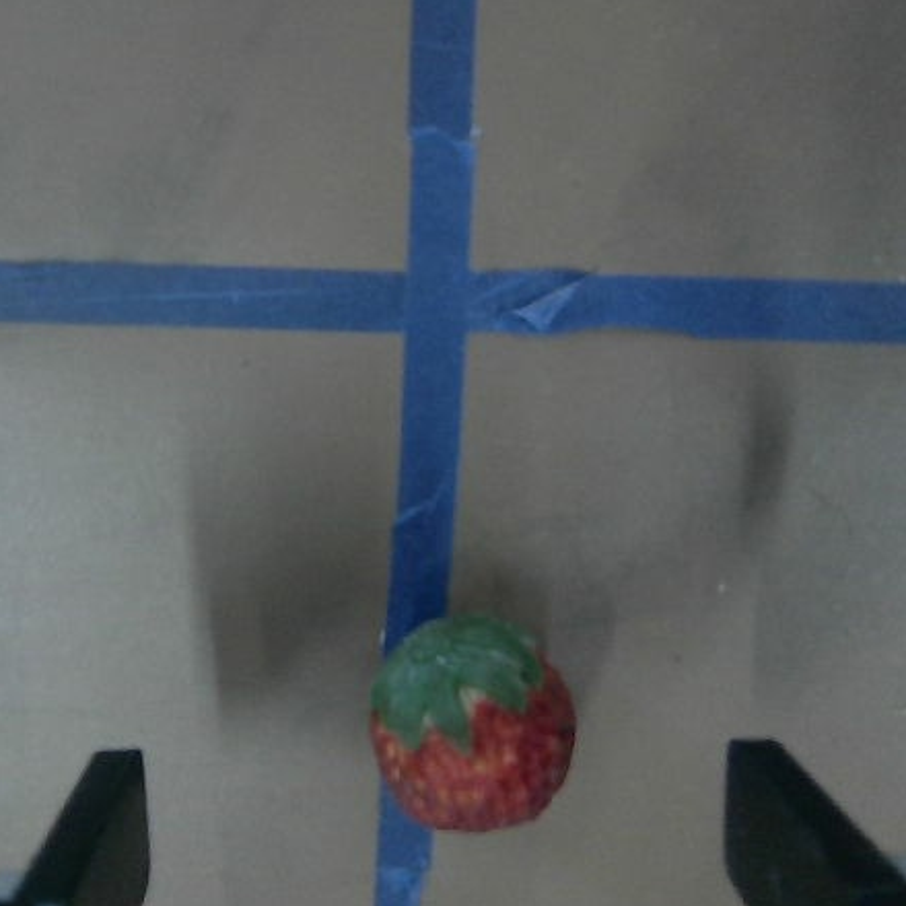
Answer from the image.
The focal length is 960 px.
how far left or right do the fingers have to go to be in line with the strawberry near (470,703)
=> Right 0.5 cm.
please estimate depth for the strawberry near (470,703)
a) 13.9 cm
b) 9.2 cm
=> a)
